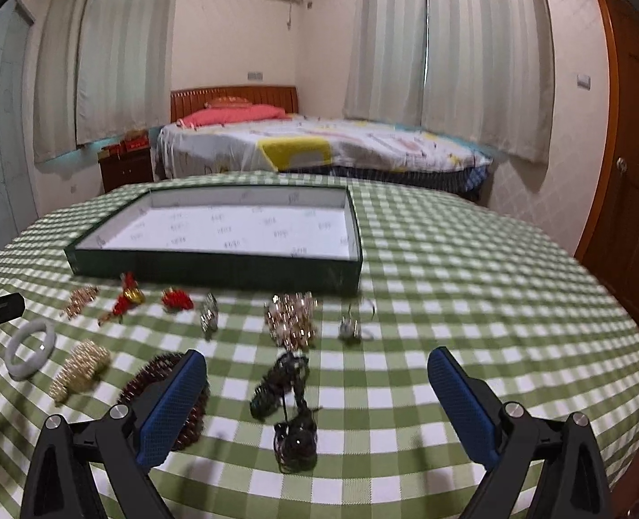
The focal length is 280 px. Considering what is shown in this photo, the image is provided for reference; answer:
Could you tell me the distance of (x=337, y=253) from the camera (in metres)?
0.29

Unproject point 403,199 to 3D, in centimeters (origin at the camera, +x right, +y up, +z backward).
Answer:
(14.8, 10.7, -46.5)

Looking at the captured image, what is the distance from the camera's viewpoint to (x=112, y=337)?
0.17 meters

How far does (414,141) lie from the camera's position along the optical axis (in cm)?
120.1

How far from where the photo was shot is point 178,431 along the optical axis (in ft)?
0.24

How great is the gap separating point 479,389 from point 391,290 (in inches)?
6.38

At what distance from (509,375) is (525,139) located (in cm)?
156.2

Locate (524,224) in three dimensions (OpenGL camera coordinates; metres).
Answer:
(0.427, 0.080, -0.455)

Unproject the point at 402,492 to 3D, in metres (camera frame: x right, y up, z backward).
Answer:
(0.041, -0.110, -0.092)

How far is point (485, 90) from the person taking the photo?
114.4cm

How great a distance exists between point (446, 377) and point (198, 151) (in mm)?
1201

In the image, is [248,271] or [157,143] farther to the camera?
[157,143]

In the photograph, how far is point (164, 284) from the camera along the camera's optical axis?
8.94 inches

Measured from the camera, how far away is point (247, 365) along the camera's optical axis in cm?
16.1

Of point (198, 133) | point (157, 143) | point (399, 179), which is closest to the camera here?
point (399, 179)

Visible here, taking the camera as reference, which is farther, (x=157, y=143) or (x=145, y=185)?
(x=157, y=143)

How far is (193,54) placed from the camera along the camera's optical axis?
6.097 ft

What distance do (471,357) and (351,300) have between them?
107 millimetres

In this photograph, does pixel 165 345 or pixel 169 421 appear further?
pixel 165 345

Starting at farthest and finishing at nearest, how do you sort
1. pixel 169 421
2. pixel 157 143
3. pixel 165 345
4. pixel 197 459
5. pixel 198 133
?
1. pixel 157 143
2. pixel 198 133
3. pixel 165 345
4. pixel 197 459
5. pixel 169 421

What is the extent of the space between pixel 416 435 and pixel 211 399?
118 mm

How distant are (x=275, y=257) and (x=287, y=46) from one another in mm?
3207

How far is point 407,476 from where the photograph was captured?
100mm
